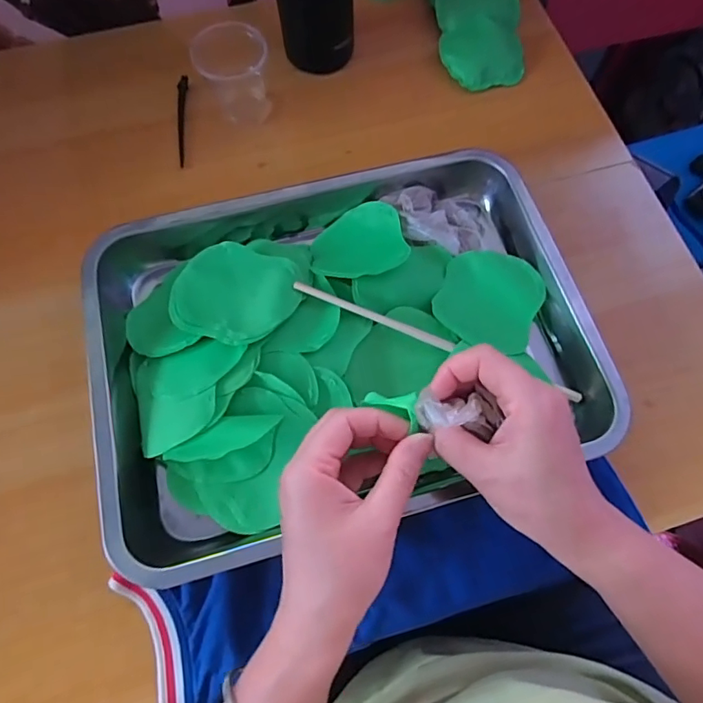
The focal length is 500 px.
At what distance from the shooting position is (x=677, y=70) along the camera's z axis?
99.9cm

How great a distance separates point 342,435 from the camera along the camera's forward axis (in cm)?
26.3

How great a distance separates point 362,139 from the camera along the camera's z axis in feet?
1.592

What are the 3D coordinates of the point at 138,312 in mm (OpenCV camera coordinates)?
(-169, -32, 405)

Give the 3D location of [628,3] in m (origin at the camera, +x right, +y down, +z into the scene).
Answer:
(0.608, -0.764, 1.050)

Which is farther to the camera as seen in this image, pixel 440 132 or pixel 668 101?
pixel 668 101

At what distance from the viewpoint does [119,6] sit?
0.536 meters

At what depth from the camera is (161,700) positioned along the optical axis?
0.326m

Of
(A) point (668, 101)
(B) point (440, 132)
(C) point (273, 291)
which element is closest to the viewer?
(C) point (273, 291)

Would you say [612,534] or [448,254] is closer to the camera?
[612,534]

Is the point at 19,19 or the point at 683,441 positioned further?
the point at 19,19

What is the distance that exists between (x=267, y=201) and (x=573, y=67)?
378mm

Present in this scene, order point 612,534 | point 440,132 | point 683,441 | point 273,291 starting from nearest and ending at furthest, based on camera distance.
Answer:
point 612,534
point 273,291
point 683,441
point 440,132

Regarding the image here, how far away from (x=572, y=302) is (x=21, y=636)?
1.452 ft

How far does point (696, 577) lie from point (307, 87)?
1.710 ft

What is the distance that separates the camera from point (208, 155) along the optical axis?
47.9 cm

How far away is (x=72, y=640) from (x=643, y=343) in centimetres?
49.3

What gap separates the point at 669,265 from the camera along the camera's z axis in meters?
0.425

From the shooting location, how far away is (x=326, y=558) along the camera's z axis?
24.6 cm

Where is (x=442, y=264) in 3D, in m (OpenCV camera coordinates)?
(0.075, -0.071, 0.403)

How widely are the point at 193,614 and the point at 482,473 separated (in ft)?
0.709

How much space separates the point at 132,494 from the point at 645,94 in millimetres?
1276

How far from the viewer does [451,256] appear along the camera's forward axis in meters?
0.405
